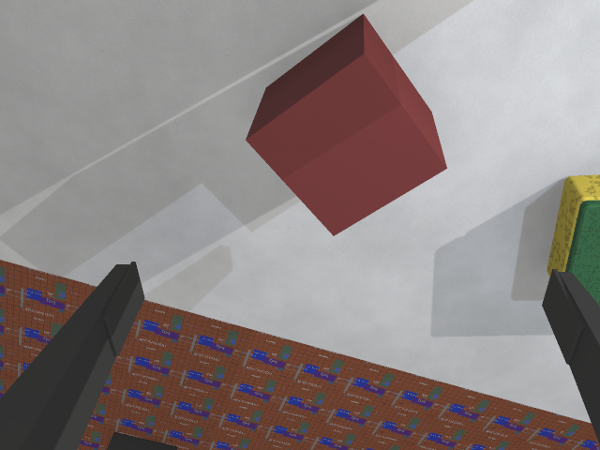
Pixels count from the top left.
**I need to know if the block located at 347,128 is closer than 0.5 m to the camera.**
Yes.

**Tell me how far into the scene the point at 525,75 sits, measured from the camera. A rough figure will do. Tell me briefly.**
Approximately 0.25 m.

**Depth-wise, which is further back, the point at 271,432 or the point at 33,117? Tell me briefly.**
The point at 271,432 is the farther one.

